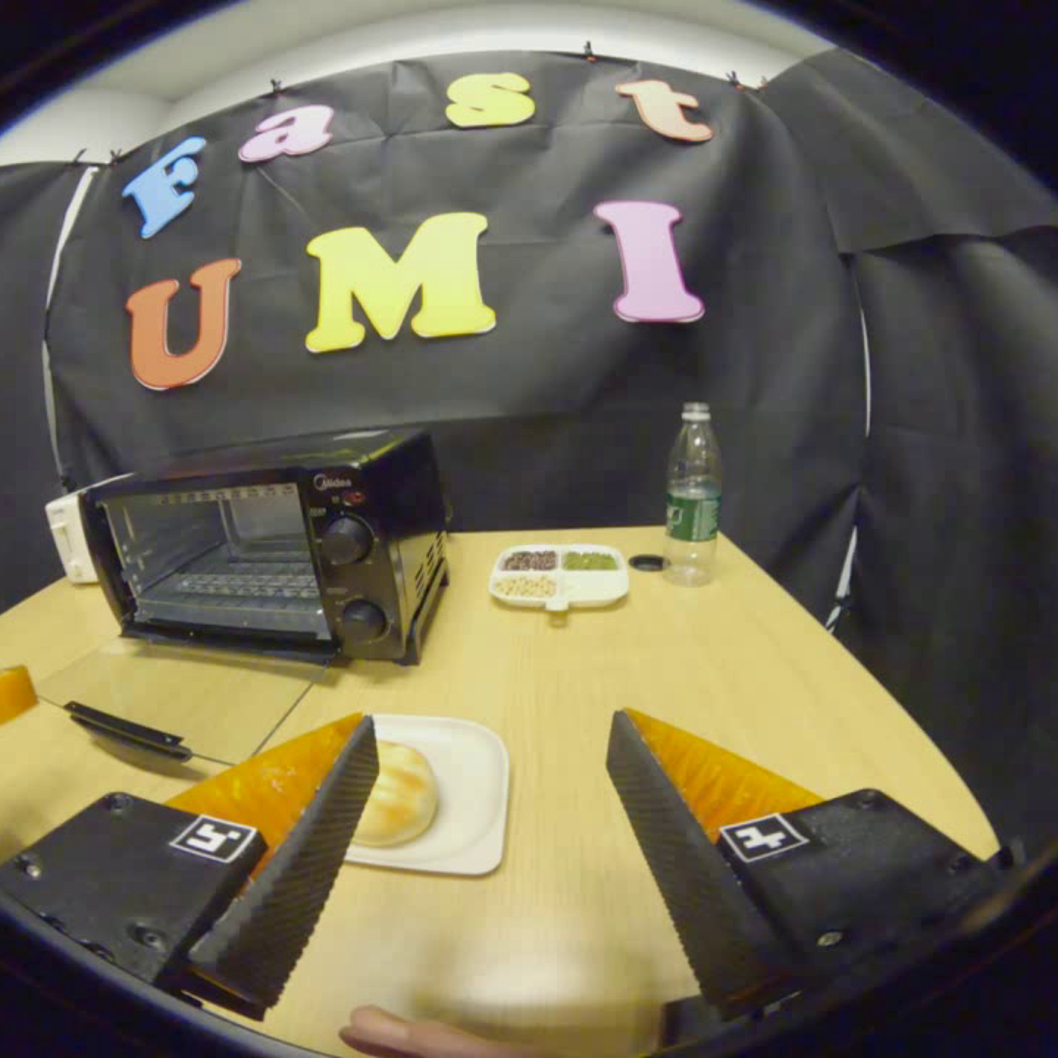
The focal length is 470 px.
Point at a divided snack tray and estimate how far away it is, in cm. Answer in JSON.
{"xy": [559, 578], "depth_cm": 53.8}
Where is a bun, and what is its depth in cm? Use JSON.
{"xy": [398, 795], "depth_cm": 22.7}
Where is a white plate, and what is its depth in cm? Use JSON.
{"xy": [465, 814], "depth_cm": 24.1}
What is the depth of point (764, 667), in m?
0.345
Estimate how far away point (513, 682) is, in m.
0.378
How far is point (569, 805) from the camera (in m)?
0.243
